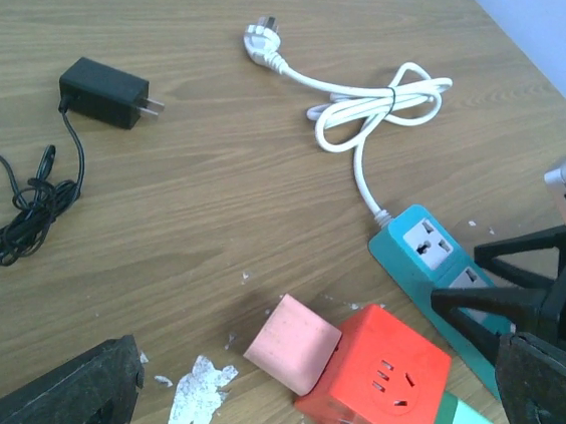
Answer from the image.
Operator: Shove the teal power strip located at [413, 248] toward the pink block located at [293, 346]: does it go right or left in this picture?
A: right
B: left
Robot: B
Operator: Does nudging the pink block located at [293, 346] toward the right edge of the picture mean closing in on the teal power strip sideways?
A: no
B: yes
Robot: B
Operator: In a y-up frame laid over the photo, is the y component of the offset vector from the pink block located at [293, 346] toward the teal power strip negative or positive?
A: positive
B: negative
Robot: A
